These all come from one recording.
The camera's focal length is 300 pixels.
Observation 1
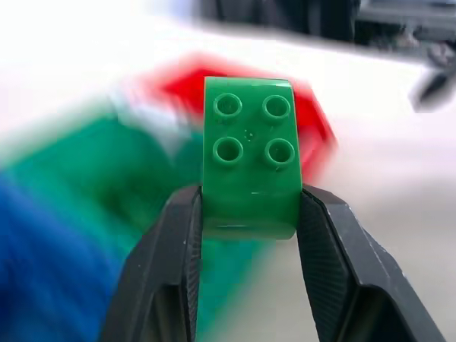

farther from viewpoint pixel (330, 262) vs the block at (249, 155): block at (249, 155)
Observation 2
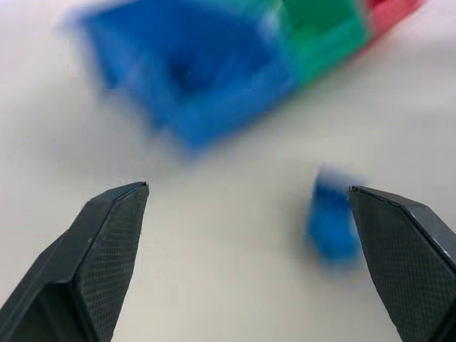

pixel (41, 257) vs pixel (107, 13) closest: pixel (41, 257)
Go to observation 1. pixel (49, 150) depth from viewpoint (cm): 20.1
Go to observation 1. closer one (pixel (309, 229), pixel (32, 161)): pixel (309, 229)
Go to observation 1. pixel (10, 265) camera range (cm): 19.0
